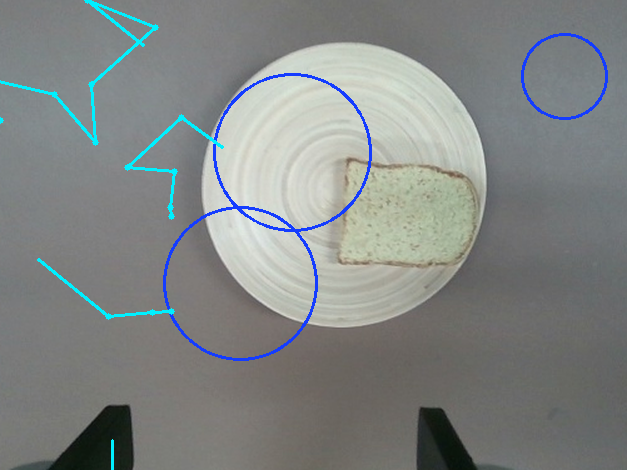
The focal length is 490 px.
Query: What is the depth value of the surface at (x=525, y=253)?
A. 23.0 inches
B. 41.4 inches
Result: A
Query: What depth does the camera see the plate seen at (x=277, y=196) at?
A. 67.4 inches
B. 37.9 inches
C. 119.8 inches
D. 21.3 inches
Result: D
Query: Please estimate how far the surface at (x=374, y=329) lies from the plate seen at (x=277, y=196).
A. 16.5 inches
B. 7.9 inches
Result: B
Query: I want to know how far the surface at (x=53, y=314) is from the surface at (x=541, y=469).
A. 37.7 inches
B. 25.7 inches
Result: B
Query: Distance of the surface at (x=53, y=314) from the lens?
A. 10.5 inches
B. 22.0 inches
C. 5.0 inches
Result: B
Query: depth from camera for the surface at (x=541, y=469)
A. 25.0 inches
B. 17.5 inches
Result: A
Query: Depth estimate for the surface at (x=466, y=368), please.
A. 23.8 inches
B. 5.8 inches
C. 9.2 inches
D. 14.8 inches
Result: A
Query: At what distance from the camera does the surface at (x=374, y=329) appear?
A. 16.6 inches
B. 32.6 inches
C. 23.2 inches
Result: C
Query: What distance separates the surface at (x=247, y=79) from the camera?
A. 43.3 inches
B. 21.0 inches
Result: B
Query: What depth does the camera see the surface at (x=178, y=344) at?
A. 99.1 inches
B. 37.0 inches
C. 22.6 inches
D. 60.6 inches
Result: C
